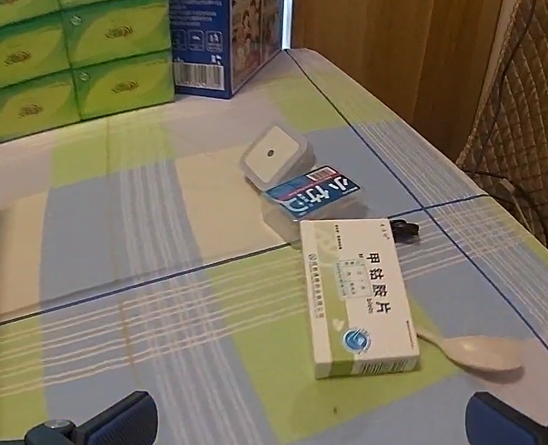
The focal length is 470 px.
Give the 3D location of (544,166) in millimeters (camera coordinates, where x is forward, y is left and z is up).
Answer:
(814, -521, 122)

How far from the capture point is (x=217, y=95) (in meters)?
0.636

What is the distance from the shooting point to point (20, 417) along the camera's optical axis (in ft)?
0.911

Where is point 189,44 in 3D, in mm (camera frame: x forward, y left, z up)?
(597, 115, 238)

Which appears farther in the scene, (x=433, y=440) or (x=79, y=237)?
(x=79, y=237)

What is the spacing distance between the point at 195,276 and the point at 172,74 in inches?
13.15

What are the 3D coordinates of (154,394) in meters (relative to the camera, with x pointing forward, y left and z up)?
(0.299, 0.082, -0.114)

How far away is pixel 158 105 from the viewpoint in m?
0.623

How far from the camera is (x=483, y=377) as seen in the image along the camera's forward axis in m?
0.303

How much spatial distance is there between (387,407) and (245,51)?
520 mm

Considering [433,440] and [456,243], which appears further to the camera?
[456,243]

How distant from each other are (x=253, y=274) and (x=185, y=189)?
13.9cm

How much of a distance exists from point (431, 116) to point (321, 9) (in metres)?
0.392

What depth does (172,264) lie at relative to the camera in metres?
0.395

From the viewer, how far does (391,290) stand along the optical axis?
1.067 ft

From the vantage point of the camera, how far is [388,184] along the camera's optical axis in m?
0.485

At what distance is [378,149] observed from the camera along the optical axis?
1.760ft

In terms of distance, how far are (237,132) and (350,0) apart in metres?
0.394

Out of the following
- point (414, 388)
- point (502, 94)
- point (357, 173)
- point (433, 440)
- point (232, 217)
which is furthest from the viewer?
point (502, 94)

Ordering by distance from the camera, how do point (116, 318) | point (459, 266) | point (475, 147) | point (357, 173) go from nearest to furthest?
point (116, 318), point (459, 266), point (357, 173), point (475, 147)

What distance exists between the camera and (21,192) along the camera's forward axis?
1.575 feet

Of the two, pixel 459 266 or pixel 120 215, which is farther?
pixel 120 215

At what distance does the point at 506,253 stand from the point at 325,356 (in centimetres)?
22.4
